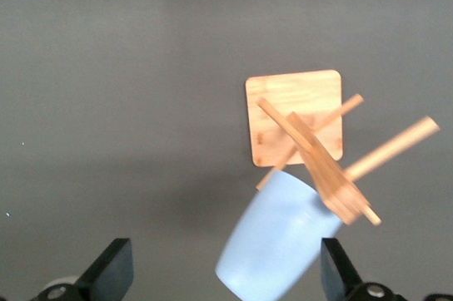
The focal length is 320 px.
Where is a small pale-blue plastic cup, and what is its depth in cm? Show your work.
Position in the image: (273, 244)
Opposite edges: (233, 292), (315, 190)
Span in the image = √((315 - 233)² + (292 - 190)²) = 131 px
Actual span ≈ 11.0 cm
Distance from the camera = focal length × actual span / span in the image = 320 × 11.0 / 131 = 26.9 cm
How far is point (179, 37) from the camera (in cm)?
54.5
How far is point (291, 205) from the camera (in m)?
0.269
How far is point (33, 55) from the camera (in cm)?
55.7
